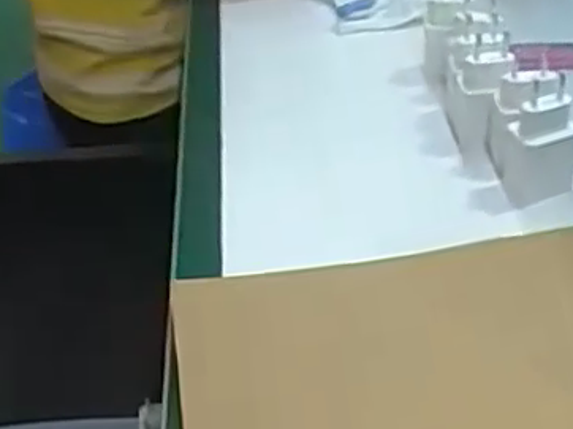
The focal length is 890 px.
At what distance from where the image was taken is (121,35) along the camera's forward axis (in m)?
0.863

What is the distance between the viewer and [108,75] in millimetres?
894

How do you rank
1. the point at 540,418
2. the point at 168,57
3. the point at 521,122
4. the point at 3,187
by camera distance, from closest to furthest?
the point at 540,418 < the point at 521,122 < the point at 3,187 < the point at 168,57

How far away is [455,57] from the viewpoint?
0.580 metres

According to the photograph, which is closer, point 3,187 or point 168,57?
point 3,187

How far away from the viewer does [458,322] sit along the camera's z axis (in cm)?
45.5

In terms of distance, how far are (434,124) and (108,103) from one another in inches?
16.38

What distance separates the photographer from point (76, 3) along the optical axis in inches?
33.60

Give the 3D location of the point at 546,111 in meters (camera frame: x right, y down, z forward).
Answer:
(0.154, -0.061, 0.515)

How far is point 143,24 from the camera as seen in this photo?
0.858 meters

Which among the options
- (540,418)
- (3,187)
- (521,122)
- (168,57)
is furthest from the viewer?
(168,57)

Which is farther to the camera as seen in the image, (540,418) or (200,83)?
(200,83)

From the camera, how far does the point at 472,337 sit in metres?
0.450

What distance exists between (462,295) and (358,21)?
0.339 m

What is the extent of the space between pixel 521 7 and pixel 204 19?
30.1 cm

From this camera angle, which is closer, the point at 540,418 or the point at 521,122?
the point at 540,418

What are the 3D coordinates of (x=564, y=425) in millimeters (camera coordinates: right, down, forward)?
(133, 101, 428)

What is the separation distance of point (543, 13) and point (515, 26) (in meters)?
0.027

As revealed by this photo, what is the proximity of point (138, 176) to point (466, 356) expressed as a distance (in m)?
0.410

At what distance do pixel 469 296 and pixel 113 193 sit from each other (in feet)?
1.378

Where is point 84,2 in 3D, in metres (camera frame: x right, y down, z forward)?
(-0.191, -0.202, 0.849)

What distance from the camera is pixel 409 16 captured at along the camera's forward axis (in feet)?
2.384

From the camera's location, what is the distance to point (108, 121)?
92.9 cm
